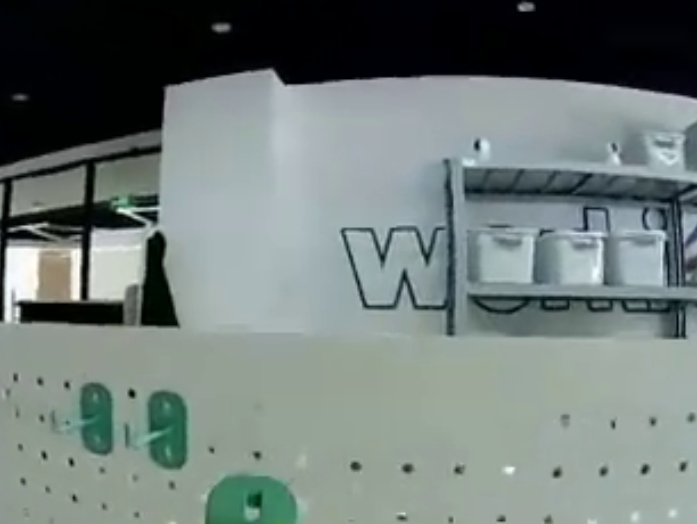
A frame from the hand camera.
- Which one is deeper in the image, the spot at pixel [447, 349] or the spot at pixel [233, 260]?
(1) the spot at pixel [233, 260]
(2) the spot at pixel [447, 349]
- (1) the spot at pixel [233, 260]
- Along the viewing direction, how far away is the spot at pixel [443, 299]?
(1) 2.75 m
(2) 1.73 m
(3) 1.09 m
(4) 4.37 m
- (1) 2.75 m
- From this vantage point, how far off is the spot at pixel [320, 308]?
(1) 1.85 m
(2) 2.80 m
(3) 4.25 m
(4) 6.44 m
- (2) 2.80 m
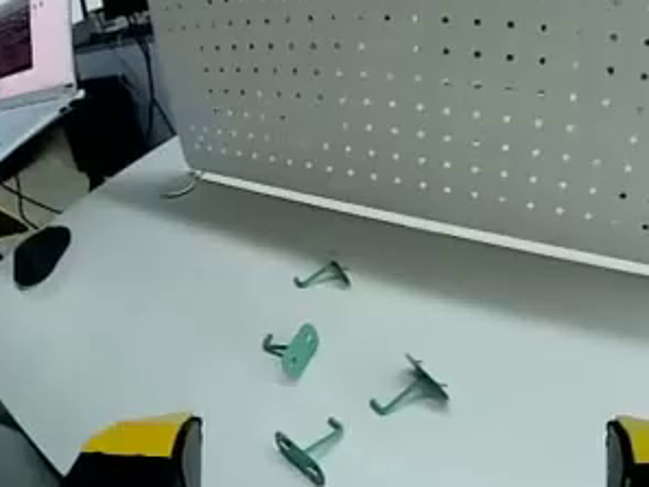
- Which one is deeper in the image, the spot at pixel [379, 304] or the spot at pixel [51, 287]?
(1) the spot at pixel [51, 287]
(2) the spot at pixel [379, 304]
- (1) the spot at pixel [51, 287]
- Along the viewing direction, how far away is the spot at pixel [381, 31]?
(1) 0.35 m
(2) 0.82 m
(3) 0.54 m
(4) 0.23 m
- (1) 0.35 m
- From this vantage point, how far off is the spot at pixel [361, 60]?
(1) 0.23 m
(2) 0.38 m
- (2) 0.38 m
